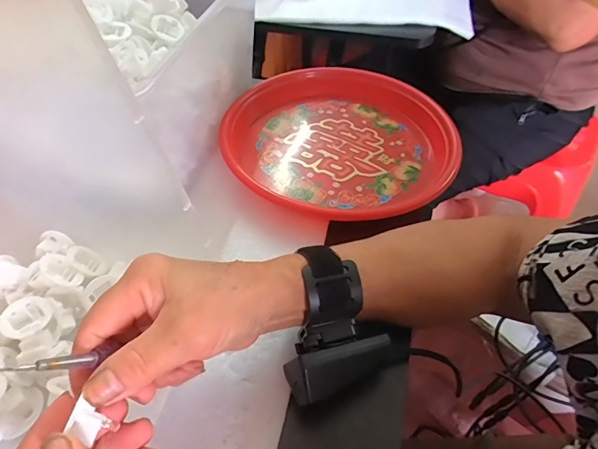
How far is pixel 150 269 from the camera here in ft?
0.70

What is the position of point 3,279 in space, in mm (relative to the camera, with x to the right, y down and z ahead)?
(-222, 41, 292)

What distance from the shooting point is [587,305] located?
252mm

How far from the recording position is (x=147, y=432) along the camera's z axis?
0.21 meters

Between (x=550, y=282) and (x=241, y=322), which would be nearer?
(x=241, y=322)

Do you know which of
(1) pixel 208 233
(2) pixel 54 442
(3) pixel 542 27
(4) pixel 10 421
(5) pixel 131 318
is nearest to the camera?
(2) pixel 54 442

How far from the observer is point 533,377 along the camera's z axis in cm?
59.4

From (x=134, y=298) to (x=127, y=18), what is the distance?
33.0 centimetres

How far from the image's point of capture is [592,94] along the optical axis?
75.8 centimetres

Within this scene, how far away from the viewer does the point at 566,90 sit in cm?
71.9

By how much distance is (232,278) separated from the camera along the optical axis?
221mm

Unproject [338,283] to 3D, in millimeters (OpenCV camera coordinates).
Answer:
(24, 36, 252)

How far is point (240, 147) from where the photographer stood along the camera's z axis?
1.378 ft

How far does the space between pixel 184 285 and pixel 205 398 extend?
0.11 metres

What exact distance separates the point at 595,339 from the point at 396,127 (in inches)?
11.36

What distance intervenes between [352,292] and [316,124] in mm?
260

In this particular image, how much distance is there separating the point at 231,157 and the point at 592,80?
2.331 feet

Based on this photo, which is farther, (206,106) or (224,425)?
(206,106)

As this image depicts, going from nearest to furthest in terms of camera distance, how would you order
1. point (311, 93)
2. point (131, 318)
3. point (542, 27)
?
point (131, 318)
point (311, 93)
point (542, 27)

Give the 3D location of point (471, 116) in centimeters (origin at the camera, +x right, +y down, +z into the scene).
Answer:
(30.6, -19.2, 73.7)

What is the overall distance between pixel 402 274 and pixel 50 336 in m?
0.25

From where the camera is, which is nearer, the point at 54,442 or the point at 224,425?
the point at 54,442

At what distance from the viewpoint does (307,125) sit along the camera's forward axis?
45.8 centimetres
